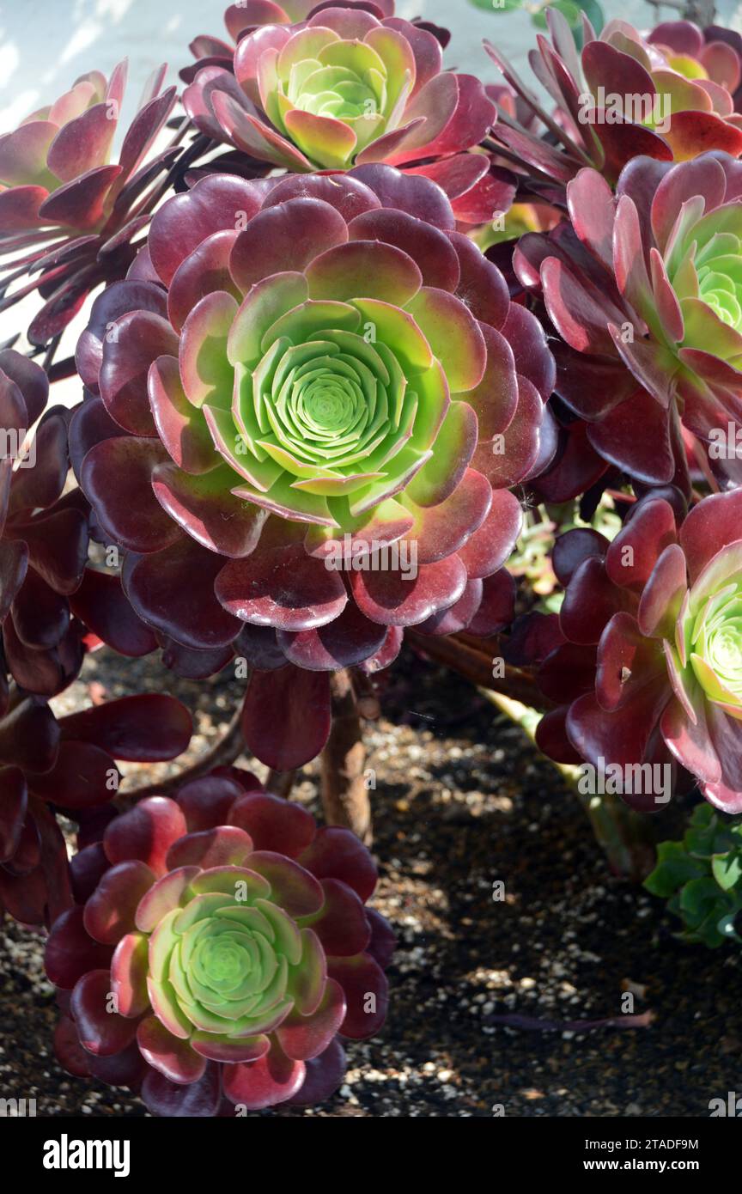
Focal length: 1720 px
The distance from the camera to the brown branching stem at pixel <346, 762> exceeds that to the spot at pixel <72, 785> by 13 centimetres.
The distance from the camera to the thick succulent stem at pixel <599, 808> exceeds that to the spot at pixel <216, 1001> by 21 centimetres.
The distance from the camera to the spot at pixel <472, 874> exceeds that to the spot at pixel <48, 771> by 20 centimetres.
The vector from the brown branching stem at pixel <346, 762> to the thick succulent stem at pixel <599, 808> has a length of 13 centimetres.
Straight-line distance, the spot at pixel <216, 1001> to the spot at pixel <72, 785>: 9 centimetres.
